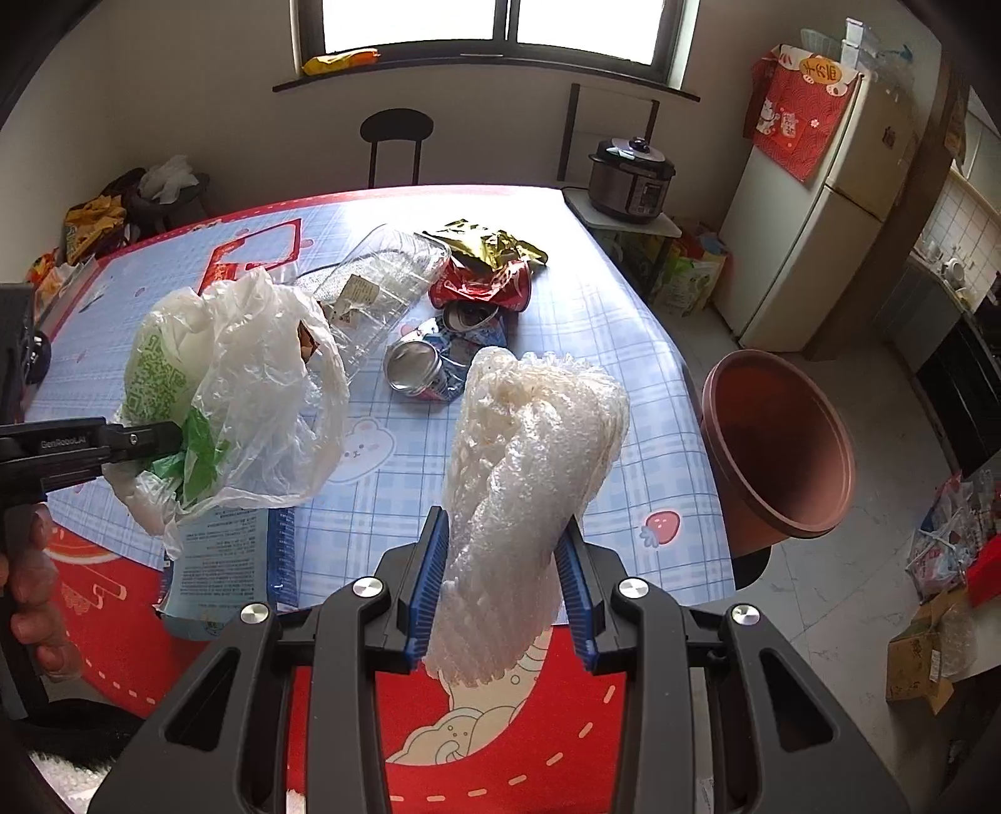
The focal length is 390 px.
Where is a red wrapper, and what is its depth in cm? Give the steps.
Location: (508, 287)
Edges: (434, 282), (531, 286)
Size in pixels = sqrt((531 - 434)^2 + (286 - 282)^2) = 97 px
Real size ≈ 9.3 cm
Distance = focal length * real size / size in pixels = 390 * 9.3 / 97 = 37.4 cm
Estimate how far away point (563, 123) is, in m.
1.137
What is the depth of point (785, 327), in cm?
134.3
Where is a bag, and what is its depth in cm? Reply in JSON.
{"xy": [241, 363], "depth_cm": 17.7}
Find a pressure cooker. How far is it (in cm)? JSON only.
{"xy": [630, 173], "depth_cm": 99.6}
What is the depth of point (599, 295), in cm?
39.4
